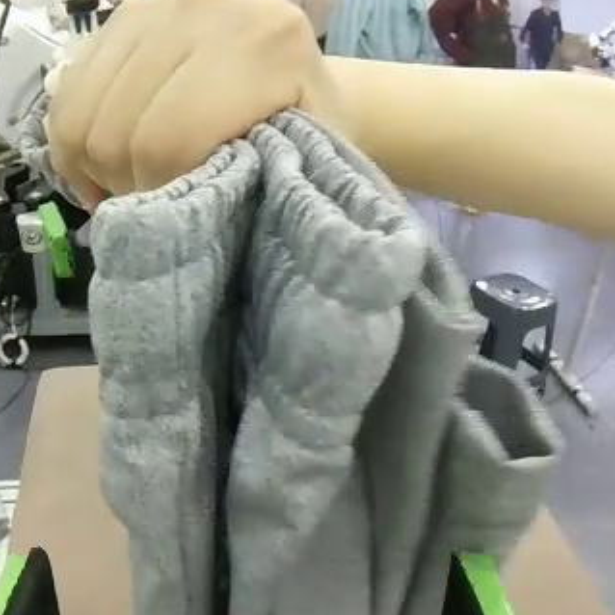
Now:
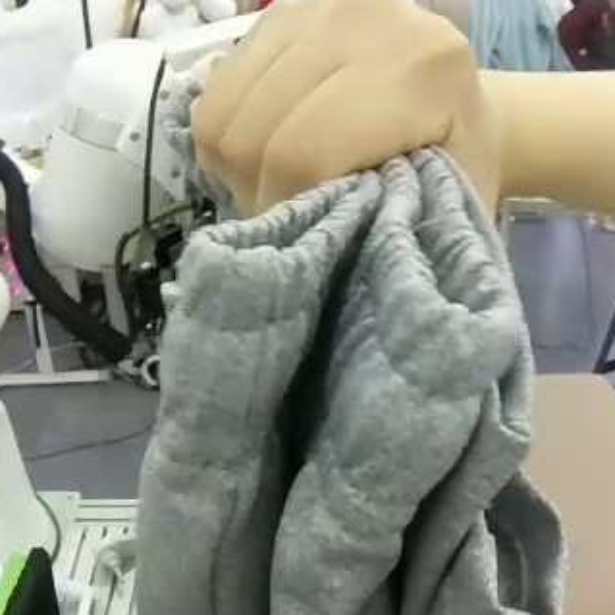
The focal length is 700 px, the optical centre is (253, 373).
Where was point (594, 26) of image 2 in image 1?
[467, 11]
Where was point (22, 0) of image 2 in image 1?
out of view
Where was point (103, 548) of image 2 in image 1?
out of view
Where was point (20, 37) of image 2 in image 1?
out of view
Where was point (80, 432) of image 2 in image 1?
out of view
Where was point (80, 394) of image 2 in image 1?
out of view
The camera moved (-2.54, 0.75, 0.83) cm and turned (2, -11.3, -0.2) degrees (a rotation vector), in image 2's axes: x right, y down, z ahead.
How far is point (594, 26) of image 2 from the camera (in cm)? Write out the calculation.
Match in image 1: (467, 11)
Lens distortion: too large to triangulate
Depth by eye: about 321.6 cm
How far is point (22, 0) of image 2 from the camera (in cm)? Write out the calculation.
Match in image 1: out of view, so can't triangulate
Depth by eye: about 216.1 cm
